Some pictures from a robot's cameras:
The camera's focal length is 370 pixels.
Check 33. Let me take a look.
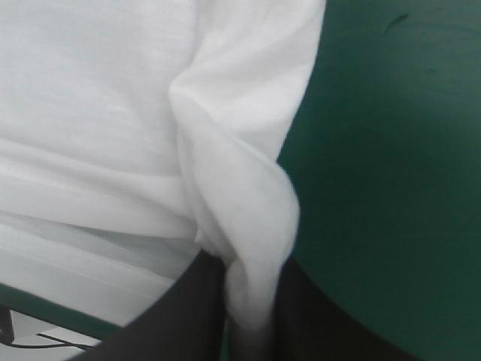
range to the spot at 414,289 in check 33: 13.5 cm
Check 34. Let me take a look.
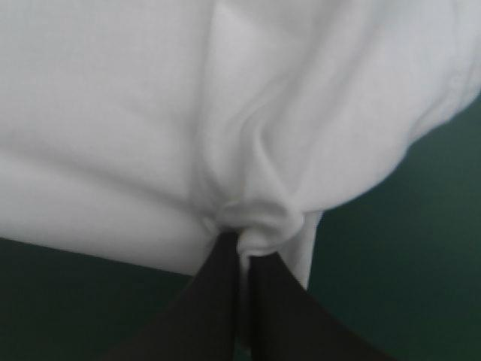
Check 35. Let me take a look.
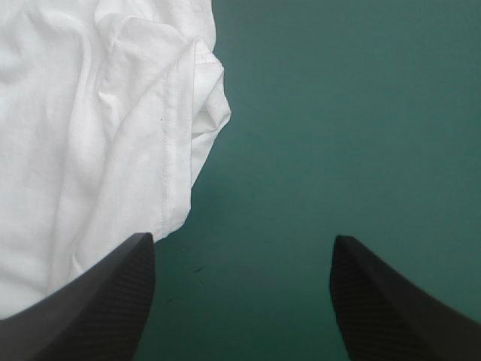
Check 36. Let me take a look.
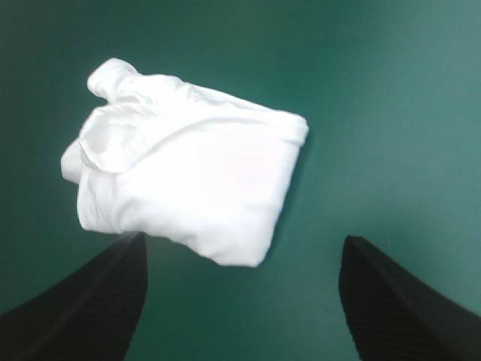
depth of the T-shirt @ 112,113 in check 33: 11.7 cm
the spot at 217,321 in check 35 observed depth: 29.8 cm
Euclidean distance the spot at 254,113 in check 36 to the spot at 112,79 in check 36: 15.7 cm
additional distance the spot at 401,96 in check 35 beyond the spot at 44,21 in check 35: 5.9 cm
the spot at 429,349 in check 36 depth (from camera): 6.9 cm
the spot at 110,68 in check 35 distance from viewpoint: 27.5 cm
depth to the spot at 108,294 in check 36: 9.1 cm
